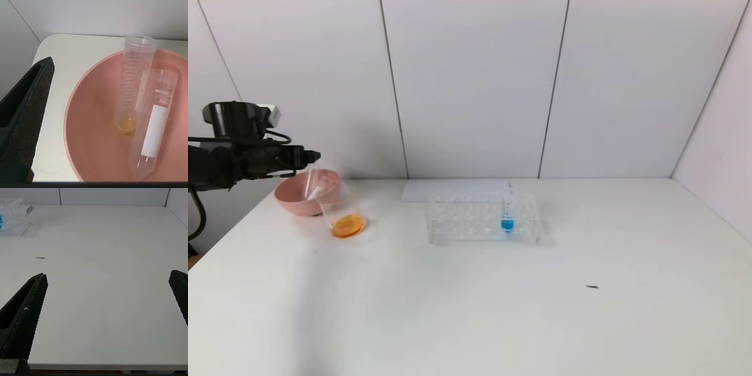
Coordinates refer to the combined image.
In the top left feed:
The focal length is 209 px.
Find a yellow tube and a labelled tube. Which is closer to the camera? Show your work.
Yellow tube: pixel (133, 84), depth ≈ 24.6 cm
Labelled tube: pixel (152, 126), depth ≈ 21.0 cm
Depths: 21.0 < 24.6
Closer: labelled tube
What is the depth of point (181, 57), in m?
0.21
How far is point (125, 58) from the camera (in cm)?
22.6
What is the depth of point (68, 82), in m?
0.30
